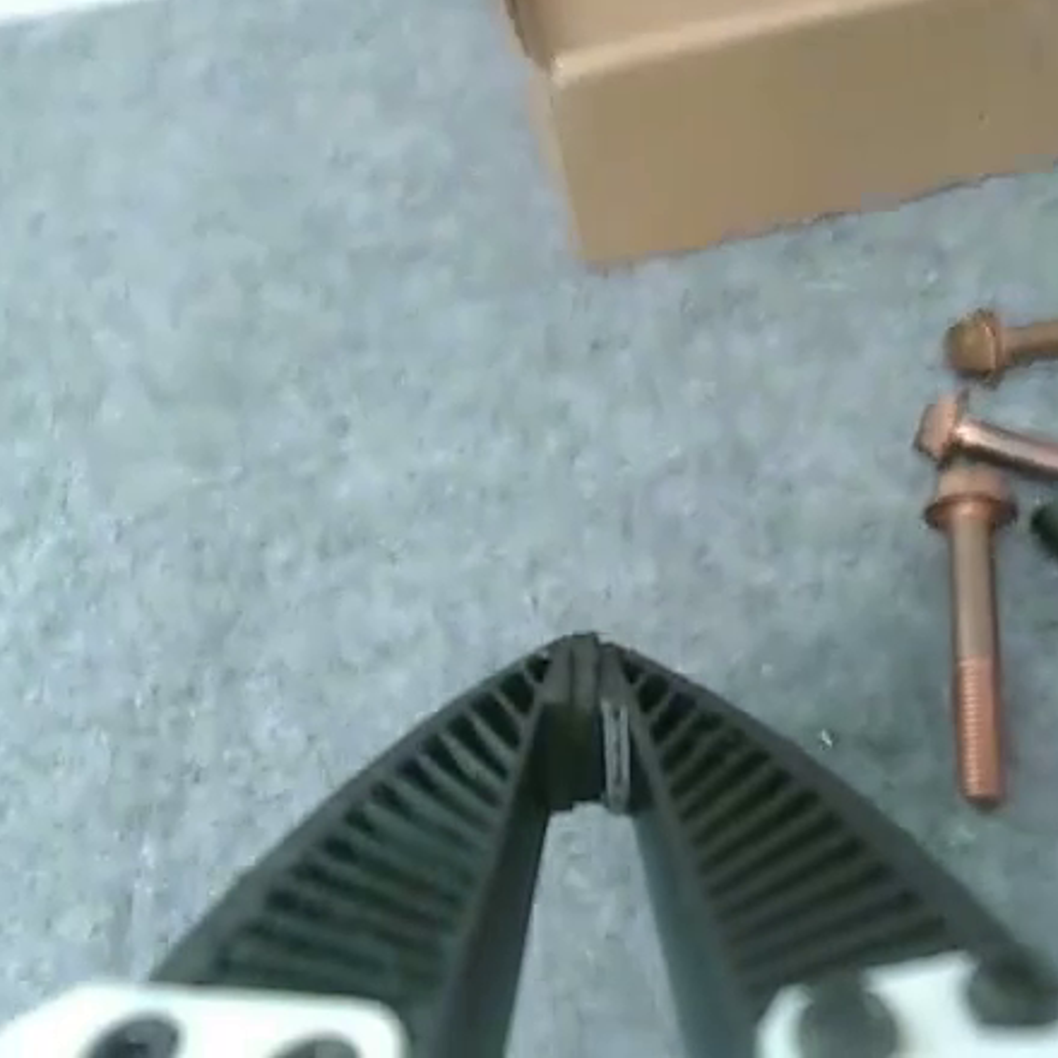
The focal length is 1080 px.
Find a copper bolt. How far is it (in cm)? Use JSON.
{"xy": [970, 506], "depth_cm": 24.8}
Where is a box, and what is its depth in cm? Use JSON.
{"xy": [751, 66], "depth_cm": 26.5}
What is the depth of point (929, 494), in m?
0.27
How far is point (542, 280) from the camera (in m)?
0.32
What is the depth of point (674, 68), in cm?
26.1
